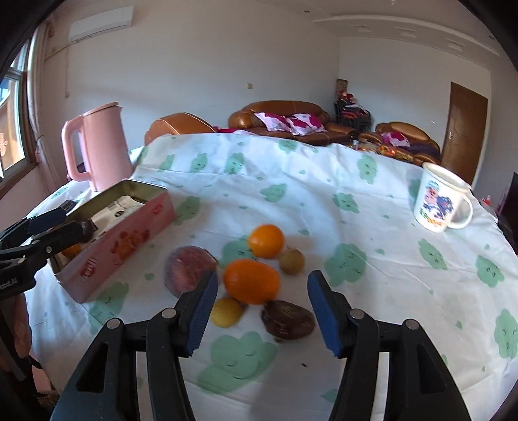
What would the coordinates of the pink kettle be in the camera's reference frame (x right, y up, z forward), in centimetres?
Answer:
(-37.7, 18.9, 35.7)
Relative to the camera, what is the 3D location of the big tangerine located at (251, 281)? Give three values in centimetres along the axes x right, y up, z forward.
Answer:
(-0.8, -4.4, 14.8)
